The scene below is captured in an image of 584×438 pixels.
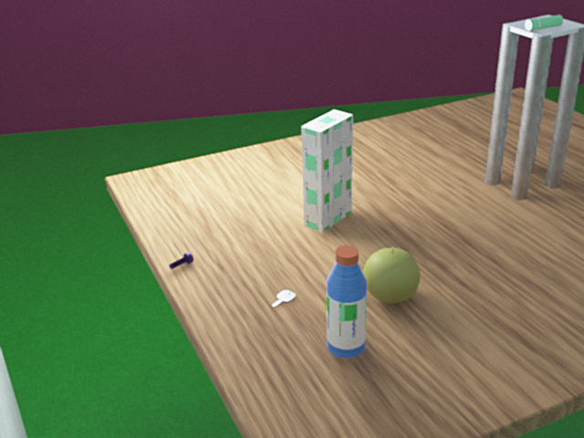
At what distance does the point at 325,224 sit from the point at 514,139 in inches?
22.23

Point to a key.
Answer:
[285,297]

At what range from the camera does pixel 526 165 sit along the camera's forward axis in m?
1.318

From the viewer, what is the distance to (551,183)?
4.547ft

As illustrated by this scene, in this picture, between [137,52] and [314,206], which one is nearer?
[314,206]

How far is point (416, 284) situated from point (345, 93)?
287.2 centimetres

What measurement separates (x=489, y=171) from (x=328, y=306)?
1.916ft

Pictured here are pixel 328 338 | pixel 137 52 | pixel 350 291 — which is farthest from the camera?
pixel 137 52

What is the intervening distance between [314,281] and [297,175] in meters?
0.375

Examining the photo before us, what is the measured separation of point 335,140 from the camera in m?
1.217

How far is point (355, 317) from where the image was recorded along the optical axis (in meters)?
0.955

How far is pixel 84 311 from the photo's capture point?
92.67 inches

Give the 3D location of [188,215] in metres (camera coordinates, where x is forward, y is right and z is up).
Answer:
(1.341, -0.191, 0.006)

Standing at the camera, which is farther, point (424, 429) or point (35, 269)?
point (35, 269)

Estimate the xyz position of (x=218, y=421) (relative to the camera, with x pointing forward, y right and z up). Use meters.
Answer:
(1.919, -0.194, -0.533)

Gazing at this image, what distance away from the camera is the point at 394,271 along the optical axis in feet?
3.428

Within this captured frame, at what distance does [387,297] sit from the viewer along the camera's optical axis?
105.7cm

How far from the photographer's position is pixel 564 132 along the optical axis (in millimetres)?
1331

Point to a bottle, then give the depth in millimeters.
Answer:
[346, 305], 943 millimeters
